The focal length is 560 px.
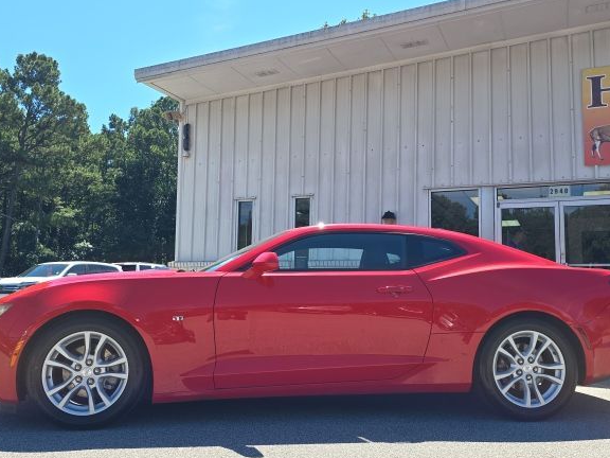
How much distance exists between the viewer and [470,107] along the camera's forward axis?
370 inches

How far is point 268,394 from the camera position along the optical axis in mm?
3953

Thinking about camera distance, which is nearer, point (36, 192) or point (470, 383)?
point (470, 383)

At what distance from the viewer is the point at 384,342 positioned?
4016mm

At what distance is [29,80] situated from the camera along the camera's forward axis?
38.1 metres

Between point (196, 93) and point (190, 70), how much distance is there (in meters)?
1.22

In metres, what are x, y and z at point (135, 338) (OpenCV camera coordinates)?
(-1.18, 0.76, 3.91)

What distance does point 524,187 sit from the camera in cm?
898

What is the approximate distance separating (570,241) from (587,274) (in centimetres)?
464

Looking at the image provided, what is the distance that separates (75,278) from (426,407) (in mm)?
2919

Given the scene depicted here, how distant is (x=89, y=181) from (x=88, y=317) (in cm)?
4197

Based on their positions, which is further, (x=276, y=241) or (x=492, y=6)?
(x=492, y=6)

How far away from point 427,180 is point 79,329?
22.8 feet

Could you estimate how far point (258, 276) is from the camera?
4013 millimetres

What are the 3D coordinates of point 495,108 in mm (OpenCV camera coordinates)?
(3105, -1963, 9222)

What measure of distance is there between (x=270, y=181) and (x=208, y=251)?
1993 millimetres

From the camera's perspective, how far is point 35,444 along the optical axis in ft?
11.6

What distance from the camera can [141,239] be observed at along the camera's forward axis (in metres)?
42.3

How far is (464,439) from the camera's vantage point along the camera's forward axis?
3.72m

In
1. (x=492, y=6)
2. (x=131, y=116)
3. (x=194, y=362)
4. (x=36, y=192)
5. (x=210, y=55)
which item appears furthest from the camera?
(x=131, y=116)

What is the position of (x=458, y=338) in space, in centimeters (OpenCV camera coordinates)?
(112, 80, 410)

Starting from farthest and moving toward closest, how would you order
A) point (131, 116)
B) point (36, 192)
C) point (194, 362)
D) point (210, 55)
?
point (131, 116), point (36, 192), point (210, 55), point (194, 362)
